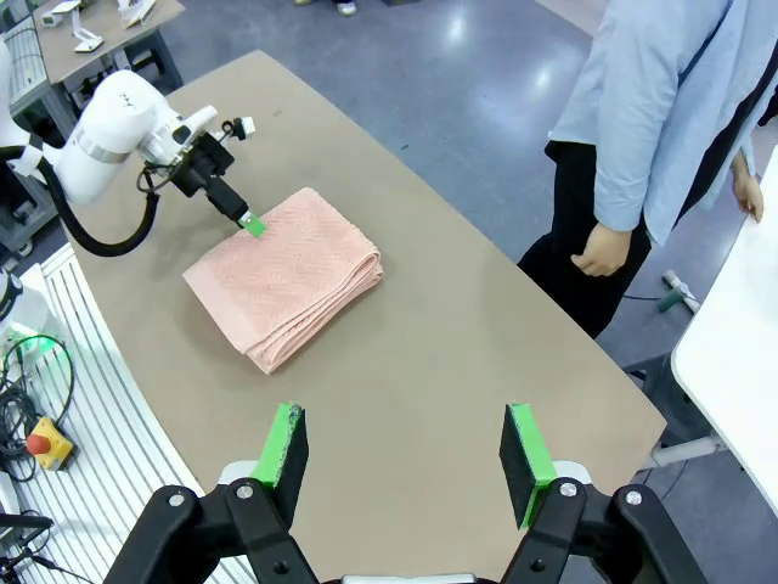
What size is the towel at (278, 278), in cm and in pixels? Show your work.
Physical size ≈ 24.5 cm
Endpoints: (220, 327), (347, 222)
Apparent size = sqrt((347 - 220)^2 + (327 - 222)^2) = 165 px
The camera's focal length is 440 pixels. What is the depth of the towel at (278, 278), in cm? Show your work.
Distance = focal length * physical size / apparent size = 440 * 24.5 / 165 = 65.3 cm
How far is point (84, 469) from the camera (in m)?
0.653
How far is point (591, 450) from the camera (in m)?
0.589
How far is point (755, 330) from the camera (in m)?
0.709
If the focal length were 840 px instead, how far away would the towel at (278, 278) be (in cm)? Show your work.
Distance = focal length * physical size / apparent size = 840 * 24.5 / 165 = 124.7 cm
